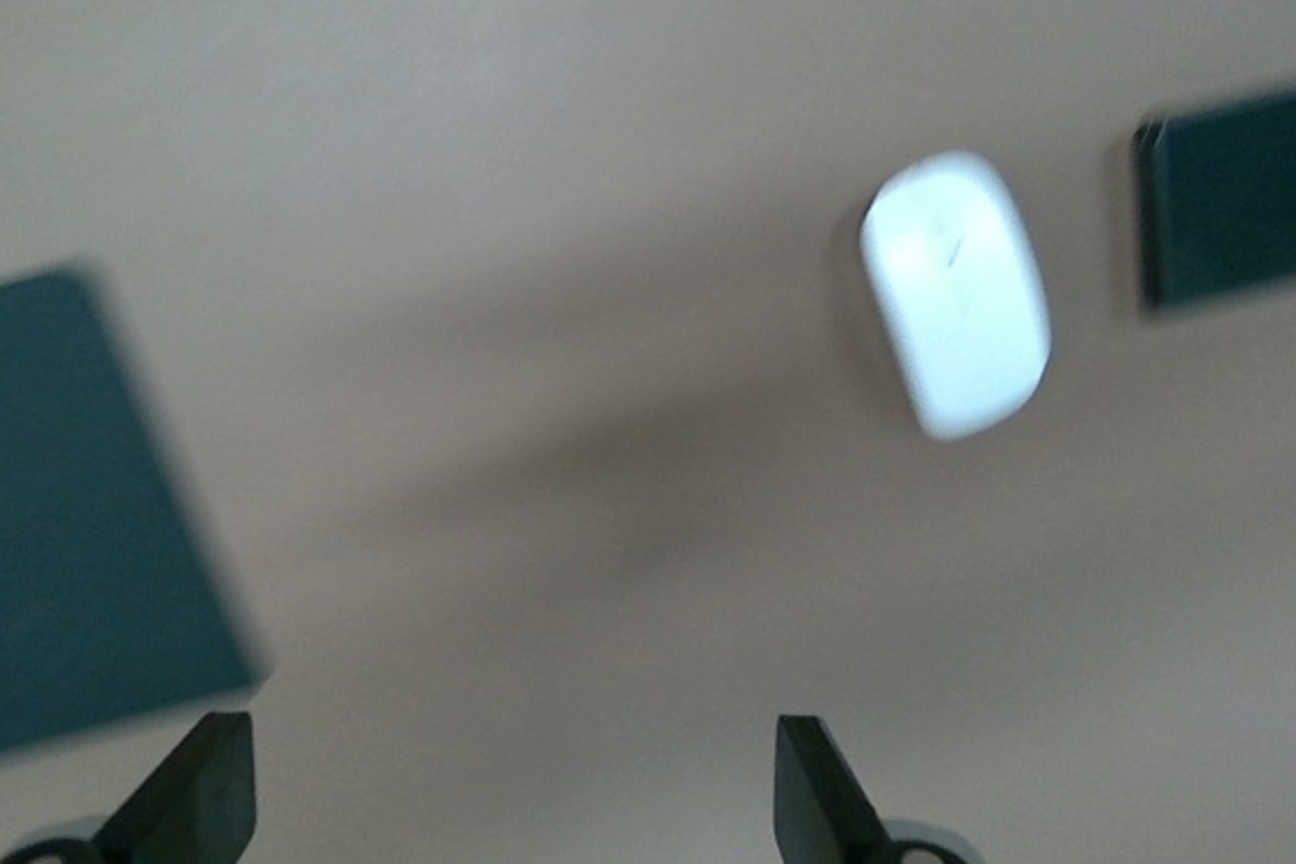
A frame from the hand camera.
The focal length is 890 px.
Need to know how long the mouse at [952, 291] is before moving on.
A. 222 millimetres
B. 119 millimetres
B. 119 millimetres
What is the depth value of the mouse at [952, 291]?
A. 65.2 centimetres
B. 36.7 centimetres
B. 36.7 centimetres
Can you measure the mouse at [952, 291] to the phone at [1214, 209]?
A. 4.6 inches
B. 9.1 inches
A. 4.6 inches
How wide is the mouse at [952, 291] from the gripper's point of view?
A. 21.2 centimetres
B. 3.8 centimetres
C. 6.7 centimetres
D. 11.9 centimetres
C. 6.7 centimetres
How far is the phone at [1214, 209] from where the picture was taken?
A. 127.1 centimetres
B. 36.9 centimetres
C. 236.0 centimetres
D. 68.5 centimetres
B. 36.9 centimetres
